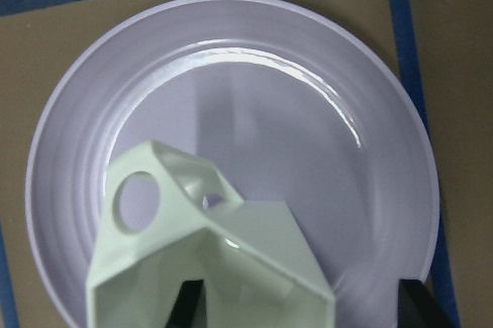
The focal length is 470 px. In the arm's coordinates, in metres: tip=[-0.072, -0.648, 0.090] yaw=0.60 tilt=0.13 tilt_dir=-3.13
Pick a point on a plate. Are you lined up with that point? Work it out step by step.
Plate: pixel (368, 97)
Where the gripper would land: (310, 239)
Offset right in the image ~ 0.029 m
Offset up in the image ~ 0.070 m
Image right, in the arm's axes = (cos(yaw), sin(yaw)) = (cos(0.60), sin(0.60)) = (0.825, 0.565)
Image up, in the arm's axes = (-sin(yaw), cos(yaw)) = (-0.565, 0.825)
Move = offset right * image right + offset up * image up = 0.029 * (0.825, 0.565) + 0.070 * (-0.565, 0.825) = (-0.016, 0.074) m
Goal = tip + move = (-0.072, -0.648) + (-0.016, 0.074) = (-0.088, -0.574) m
Distance to move = sqrt((-0.016)**2 + 0.074**2) = 0.076 m
Lined up (within 0.02 m)? 0.076 >= 0.02, so no
